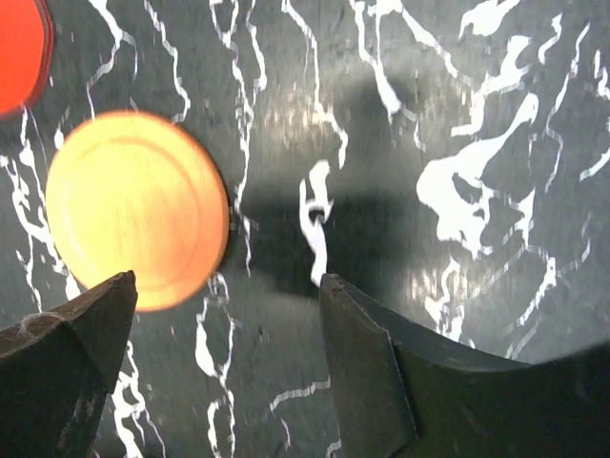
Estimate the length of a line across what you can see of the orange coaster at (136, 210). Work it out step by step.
Actual span ≈ 9.1 cm
Edges: (49, 168), (225, 248)
Span in the image = √((225 − 49)² + (248 − 168)²) = 193 px
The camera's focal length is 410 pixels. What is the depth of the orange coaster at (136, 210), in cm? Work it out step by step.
Depth = focal length × actual span / span in the image = 410 × 9.1 / 193 = 19.3 cm
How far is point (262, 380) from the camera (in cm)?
19.6
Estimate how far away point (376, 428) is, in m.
0.09
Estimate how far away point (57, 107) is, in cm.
18.9
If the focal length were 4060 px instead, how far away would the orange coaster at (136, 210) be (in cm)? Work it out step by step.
Depth = focal length × actual span / span in the image = 4060 × 9.1 / 193 = 191.4 cm
